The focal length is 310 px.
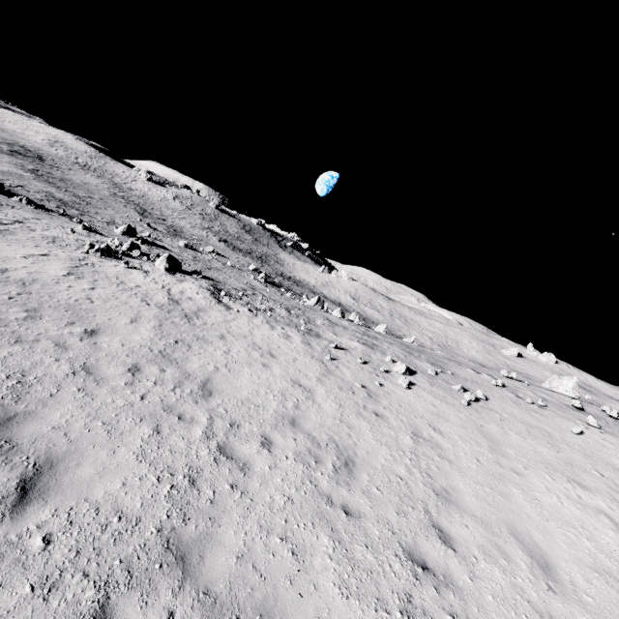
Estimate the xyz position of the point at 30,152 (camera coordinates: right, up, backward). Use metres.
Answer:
(-57.08, 32.15, -63.31)

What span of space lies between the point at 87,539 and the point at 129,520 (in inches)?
20.9

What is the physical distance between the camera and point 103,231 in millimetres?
29219

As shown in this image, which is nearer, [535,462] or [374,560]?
[374,560]

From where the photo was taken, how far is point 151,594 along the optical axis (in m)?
3.96

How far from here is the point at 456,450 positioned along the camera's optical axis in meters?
9.27

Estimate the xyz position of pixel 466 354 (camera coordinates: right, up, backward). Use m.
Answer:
(33.23, -9.51, -65.44)

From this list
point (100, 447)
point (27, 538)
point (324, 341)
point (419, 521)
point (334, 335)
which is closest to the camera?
point (27, 538)

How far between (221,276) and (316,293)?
35.5 meters

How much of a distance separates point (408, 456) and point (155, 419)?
6483mm

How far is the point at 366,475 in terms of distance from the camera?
728cm

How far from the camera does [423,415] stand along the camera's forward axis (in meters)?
10.9

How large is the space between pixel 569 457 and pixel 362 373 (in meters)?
7.43

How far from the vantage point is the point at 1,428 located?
538cm

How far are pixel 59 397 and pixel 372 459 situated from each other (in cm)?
730

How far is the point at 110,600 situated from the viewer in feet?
12.4

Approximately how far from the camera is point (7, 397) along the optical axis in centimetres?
602

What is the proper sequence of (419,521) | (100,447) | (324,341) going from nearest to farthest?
1. (100,447)
2. (419,521)
3. (324,341)

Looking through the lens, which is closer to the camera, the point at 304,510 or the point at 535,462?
the point at 304,510

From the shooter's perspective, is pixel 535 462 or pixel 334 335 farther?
pixel 334 335

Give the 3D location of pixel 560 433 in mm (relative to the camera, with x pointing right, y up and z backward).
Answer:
(9769, -4838, -12047)

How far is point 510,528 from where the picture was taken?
695 centimetres

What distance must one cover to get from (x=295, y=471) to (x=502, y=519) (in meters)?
4.96
